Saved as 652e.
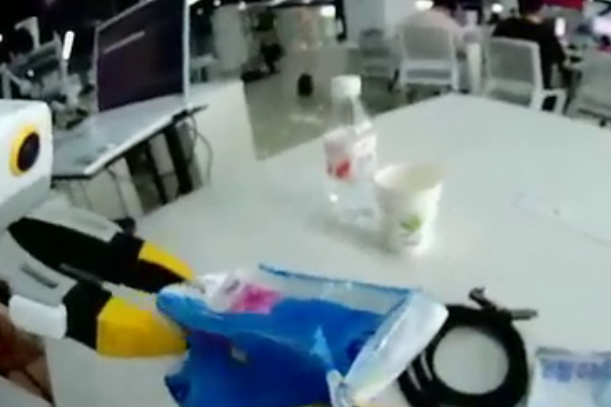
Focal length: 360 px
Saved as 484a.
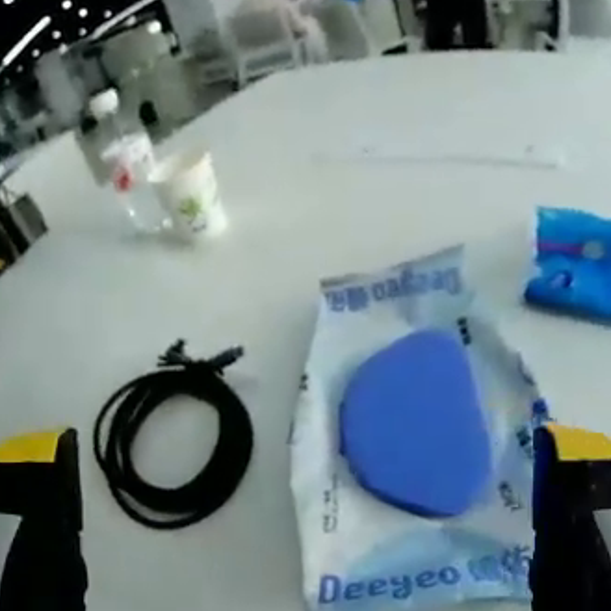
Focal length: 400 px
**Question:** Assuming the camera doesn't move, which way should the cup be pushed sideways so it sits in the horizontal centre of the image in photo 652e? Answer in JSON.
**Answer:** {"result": "left"}

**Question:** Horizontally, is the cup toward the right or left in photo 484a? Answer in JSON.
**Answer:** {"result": "left"}

